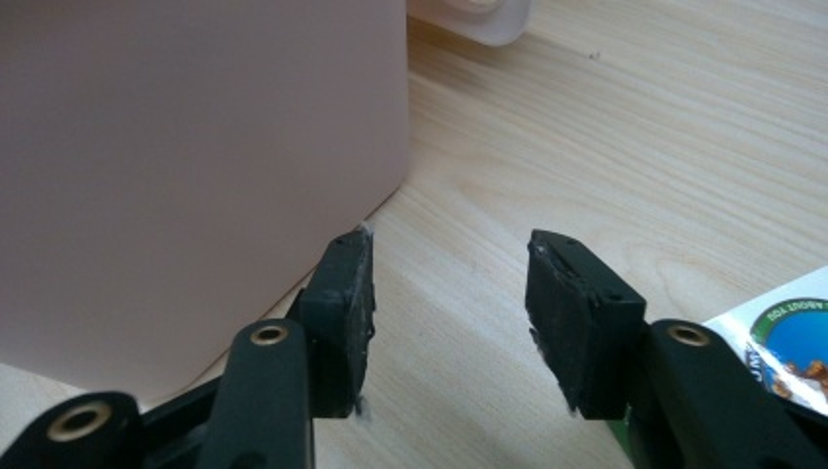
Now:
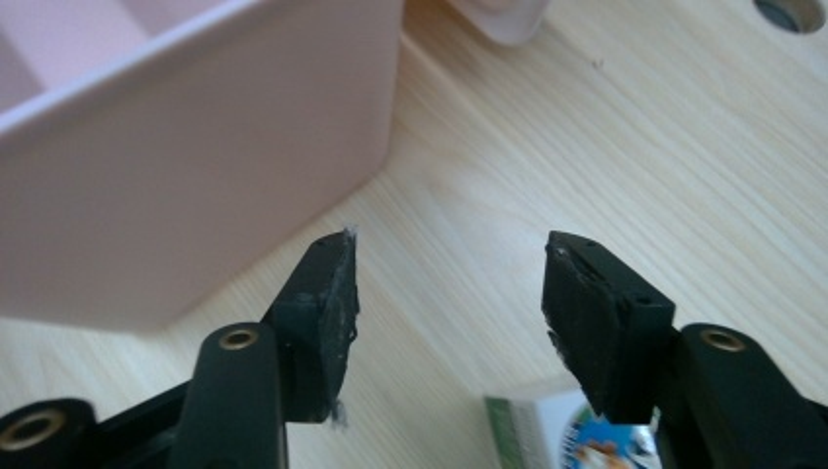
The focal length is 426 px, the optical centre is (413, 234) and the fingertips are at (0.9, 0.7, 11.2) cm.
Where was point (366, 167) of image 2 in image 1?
[389, 181]
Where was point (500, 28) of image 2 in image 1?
[493, 32]
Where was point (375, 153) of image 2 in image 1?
[398, 165]
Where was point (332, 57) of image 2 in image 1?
out of view
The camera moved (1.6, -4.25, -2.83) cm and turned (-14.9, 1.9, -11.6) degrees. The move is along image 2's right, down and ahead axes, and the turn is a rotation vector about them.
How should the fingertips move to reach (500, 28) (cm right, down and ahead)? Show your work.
Match in image 1: (493, 32)
Lens distortion: small
Without the rotation = (493, 32) rotated by (14.9, -1.9, 11.6) degrees = (549, -99)
Disparity in y = -99 − 28 = -127 px
Pixels from centre = -99 − 234 = -333 px
Depth = (focal length × move down − pixels from centre × move ahead) ÷ disparity = (426 × (-4.25) − (-333) × (-2.83)) ÷ (-127) = (-1810.5 − 942.39) ÷ (-127) = -2752.89 ÷ (-127) = 21.7 cm
Right of the camera = (x − centre x) × depth ÷ focal length = (500 − 413) × 21.7 ÷ 426 = 4.4 cm
Down from the camera = (y − centre y) × depth ÷ focal length = (28 − 234) × 21.7 ÷ 426 = -10.5 cm
From the fingertips = (right, down, depth) − fingertips = (4.4, -10.5, 21.7) − (0.9, 0.7, 11.2) = (3.5, -11.2, 10.5) cm
Between the fingers? no
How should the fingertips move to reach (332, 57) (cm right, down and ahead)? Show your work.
Match in image 1: out of view, so can't triangulate
Depth ≈ 12.0 cm
Right of the camera = (x − centre x) × depth ÷ focal length = (332 − 413) × 12.0 ÷ 426 = -2.3 cm
Down from the camera = (y − centre y) × depth ÷ focal length = (57 − 234) × 12.0 ÷ 426 = -5.0 cm
From the fingertips = (right, down, depth) − fingertips = (-2.3, -5.0, 12.0) − (0.9, 0.7, 11.2) = (-3.2, -5.7, 0.8) cm
Between the fingers? no
